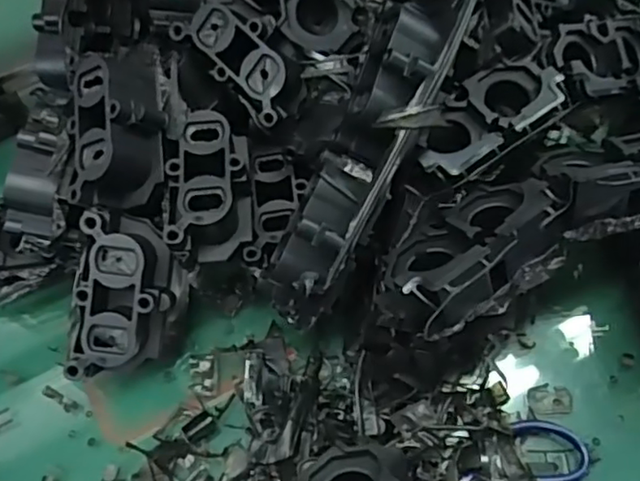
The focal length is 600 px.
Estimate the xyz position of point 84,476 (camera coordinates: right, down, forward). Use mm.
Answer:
(-145, 145, 372)

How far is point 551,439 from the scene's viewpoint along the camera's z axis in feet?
1.185

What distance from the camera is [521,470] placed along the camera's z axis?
1.116 ft

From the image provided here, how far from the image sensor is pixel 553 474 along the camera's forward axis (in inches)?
13.85

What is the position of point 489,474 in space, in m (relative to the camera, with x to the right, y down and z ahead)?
(0.097, 0.134, 0.345)

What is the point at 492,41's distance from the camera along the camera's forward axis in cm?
37.3

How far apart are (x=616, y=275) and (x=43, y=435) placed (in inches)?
15.43

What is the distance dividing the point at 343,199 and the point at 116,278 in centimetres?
14.2

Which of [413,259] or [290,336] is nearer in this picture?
[413,259]

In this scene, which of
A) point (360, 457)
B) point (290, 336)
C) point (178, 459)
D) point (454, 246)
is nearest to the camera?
point (360, 457)

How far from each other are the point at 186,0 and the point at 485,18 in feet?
0.687

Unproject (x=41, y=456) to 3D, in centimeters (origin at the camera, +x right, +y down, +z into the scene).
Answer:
(-17.5, 13.5, 38.0)

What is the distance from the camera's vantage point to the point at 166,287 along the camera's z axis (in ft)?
1.274

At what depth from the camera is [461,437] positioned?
0.368 meters

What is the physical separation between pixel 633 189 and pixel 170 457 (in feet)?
1.034

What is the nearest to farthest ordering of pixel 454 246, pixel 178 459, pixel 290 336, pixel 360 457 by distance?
pixel 360 457 → pixel 454 246 → pixel 178 459 → pixel 290 336

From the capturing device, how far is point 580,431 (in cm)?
36.6

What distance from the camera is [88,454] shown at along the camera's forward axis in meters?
0.379

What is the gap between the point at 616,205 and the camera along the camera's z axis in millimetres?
347

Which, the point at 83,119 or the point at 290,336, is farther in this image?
the point at 290,336

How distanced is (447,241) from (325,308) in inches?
3.10

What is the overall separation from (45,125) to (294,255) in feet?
0.601
